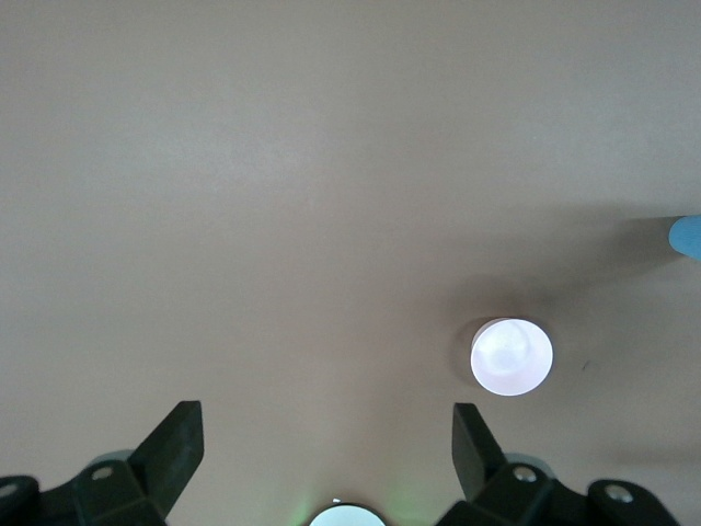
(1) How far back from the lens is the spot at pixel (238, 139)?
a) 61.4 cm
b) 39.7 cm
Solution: a
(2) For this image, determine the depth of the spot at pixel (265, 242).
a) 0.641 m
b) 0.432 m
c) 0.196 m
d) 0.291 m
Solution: a
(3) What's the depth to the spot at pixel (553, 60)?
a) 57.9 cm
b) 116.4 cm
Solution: a
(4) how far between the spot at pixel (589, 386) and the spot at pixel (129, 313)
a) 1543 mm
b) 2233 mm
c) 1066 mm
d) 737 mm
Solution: d
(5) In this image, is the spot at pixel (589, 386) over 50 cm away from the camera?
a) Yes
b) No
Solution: a
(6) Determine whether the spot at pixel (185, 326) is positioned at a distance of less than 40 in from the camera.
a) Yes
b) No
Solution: a
